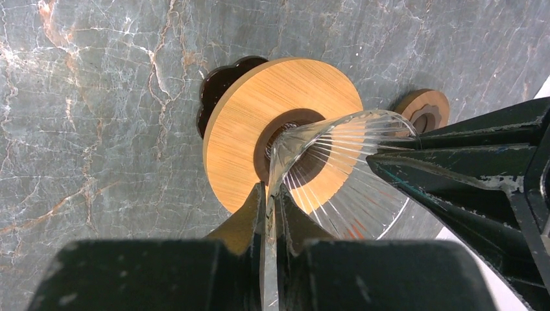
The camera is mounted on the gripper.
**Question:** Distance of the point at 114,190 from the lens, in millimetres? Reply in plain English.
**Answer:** The point at 114,190 lies at roughly 245 millimeters from the camera.

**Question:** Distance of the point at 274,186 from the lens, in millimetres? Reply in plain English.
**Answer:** The point at 274,186 lies at roughly 132 millimeters from the camera.

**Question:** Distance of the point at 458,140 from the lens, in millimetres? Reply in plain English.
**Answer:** The point at 458,140 lies at roughly 132 millimeters from the camera.

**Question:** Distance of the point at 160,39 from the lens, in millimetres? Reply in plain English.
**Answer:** The point at 160,39 lies at roughly 212 millimeters from the camera.

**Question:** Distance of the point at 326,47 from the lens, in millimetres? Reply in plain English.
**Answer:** The point at 326,47 lies at roughly 276 millimeters from the camera.

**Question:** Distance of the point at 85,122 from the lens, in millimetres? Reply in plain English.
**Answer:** The point at 85,122 lies at roughly 214 millimeters from the camera.

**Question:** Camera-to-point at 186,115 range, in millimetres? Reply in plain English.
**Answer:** The distance between the camera and the point at 186,115 comes out to 245 millimeters.

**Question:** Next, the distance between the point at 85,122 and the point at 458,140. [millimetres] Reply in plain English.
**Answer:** The point at 85,122 and the point at 458,140 sit about 247 millimeters from each other.

